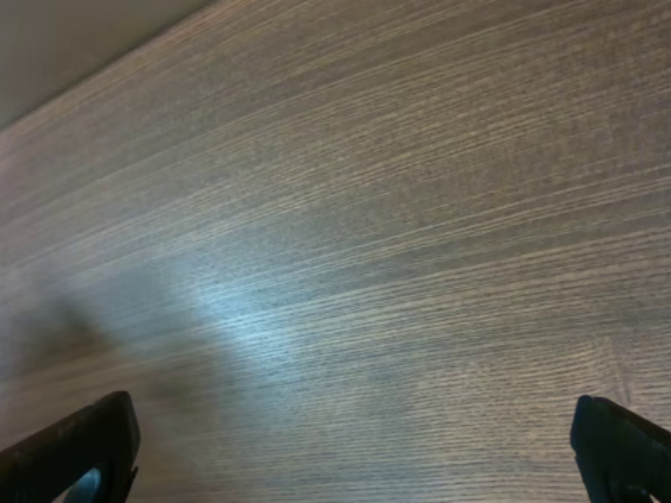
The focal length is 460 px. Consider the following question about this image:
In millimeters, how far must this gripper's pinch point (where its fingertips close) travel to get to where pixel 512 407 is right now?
144

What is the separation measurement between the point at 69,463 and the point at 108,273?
11.75 inches

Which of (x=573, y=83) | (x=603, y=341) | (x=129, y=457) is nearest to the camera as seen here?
(x=129, y=457)

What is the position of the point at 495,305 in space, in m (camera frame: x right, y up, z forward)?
(0.079, -0.027, 0.219)

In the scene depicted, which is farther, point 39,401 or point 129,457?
point 39,401

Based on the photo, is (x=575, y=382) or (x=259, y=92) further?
(x=259, y=92)

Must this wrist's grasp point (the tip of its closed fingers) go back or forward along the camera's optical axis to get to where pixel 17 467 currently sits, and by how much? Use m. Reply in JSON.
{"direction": "back", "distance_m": 0.029}

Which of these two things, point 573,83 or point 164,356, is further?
point 164,356

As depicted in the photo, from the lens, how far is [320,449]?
25.0 centimetres

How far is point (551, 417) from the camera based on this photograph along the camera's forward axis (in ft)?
0.660

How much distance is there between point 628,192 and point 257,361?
21.8cm

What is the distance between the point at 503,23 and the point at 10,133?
1.418ft

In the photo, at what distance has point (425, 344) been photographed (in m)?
0.232

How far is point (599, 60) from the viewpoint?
0.700 feet

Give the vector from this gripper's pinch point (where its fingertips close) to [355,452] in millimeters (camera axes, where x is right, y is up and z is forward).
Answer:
(5, -72, 146)

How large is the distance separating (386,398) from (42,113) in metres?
0.388

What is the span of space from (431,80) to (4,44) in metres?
0.316

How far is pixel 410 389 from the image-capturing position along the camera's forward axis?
0.233 meters

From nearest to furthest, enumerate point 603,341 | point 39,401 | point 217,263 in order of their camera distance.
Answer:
point 603,341 → point 217,263 → point 39,401

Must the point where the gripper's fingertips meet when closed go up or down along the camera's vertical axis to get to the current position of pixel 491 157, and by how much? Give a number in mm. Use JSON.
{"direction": "up", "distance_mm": 84}

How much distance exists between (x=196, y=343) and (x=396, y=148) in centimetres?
17.6

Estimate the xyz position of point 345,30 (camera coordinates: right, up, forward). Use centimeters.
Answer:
(0.7, 13.9, 28.2)

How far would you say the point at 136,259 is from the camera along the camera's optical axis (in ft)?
1.098

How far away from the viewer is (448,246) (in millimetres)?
234

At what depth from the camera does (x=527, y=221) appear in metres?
0.218

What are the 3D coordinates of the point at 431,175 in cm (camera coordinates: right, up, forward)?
(5.3, 4.1, 24.4)

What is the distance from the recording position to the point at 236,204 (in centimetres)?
30.0
